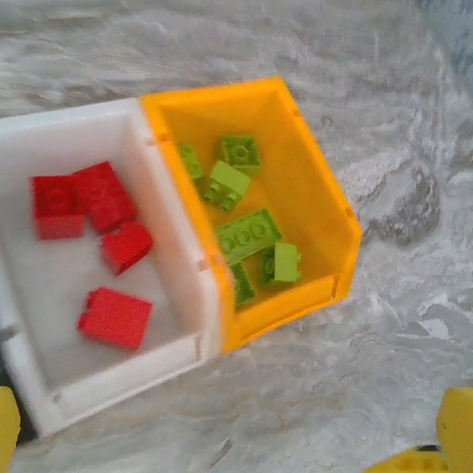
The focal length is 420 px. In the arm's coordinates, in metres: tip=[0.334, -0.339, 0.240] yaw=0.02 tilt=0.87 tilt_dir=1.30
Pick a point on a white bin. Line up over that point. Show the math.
White bin: at (33, 129)
Where the gripper would land: (121, 415)
Gap right in the picture ≈ -0.076 m
Gap up in the picture ≈ 0.162 m
Picture right, in the arm's axes = (cos(yaw), sin(yaw)) = (cos(0.02), sin(0.02)) = (1.000, 0.020)
Picture up, in the arm's axes = (-sin(yaw), cos(yaw)) = (-0.020, 1.000)
Move = gap right × picture right + gap up × picture up = -0.076 × (1.000, 0.020) + 0.162 × (-0.020, 1.000) = (-0.079, 0.160) m
Goal = tip + move = (0.334, -0.339) + (-0.079, 0.160) = (0.255, -0.179) m
Length of the move = √((-0.079)² + 0.160²) = 0.178 m
Lined up already (within 0.02 m)? 0.178 ≥ 0.02, so no
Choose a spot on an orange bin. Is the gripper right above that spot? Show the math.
Orange bin: at (318, 199)
Where the gripper would land: (121, 415)
Gap right in the picture ≈ 0.128 m
Gap up in the picture ≈ 0.156 m
Picture right, in the arm's axes = (cos(yaw), sin(yaw)) = (cos(0.02), sin(0.02)) = (1.000, 0.020)
Picture up, in the arm's axes = (-sin(yaw), cos(yaw)) = (-0.020, 1.000)
Move = gap right × picture right + gap up × picture up = 0.128 × (1.000, 0.020) + 0.156 × (-0.020, 1.000) = (0.125, 0.159) m
Goal = tip + move = (0.334, -0.339) + (0.125, 0.159) = (0.459, -0.180) m
Length of the move = √(0.125² + 0.159²) = 0.202 m
Lined up (within 0.02 m)? 0.202 ≥ 0.02, so no
